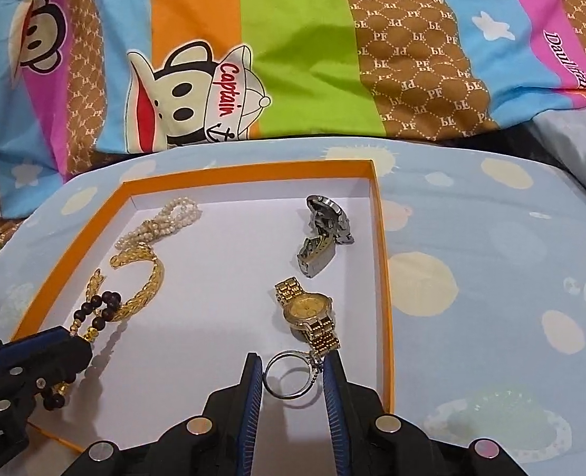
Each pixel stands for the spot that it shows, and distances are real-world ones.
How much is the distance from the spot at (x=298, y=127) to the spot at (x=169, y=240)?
Approximately 22.8 cm.

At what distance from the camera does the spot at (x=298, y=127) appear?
Approximately 38.5 cm.

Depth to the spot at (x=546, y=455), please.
Approximately 8.3 cm.

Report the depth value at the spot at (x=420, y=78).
Approximately 32.7 cm.

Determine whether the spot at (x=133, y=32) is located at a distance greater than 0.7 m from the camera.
No.

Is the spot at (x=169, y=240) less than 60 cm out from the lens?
Yes.

